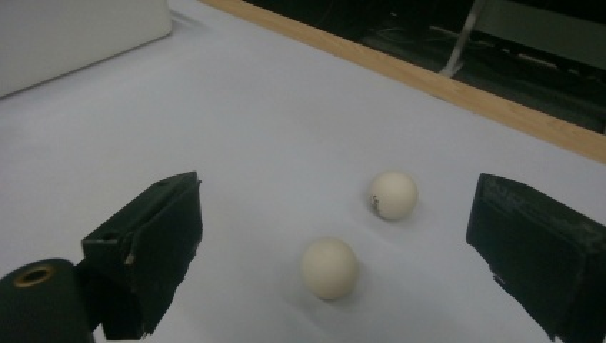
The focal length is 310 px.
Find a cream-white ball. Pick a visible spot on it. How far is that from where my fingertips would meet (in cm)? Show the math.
Where the fingertips would meet: at (327, 189), depth ≈ 11.2 cm
Cream-white ball: at (329, 260), depth ≈ 20.0 cm
Ahead = object depth - fingertip depth = 20.0 - 11.2 = 8.8 cm
Right of the fingertips ≈ 0.8 cm
Down from the fingertips ≈ 5.1 cm
Straight-line distance = √(ahead² + right² + down²) = √(8.8² + 0.8² + 5.1²) = 10.2 cm
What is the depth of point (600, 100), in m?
1.52
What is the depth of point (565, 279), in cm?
6.1
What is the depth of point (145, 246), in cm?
6.4
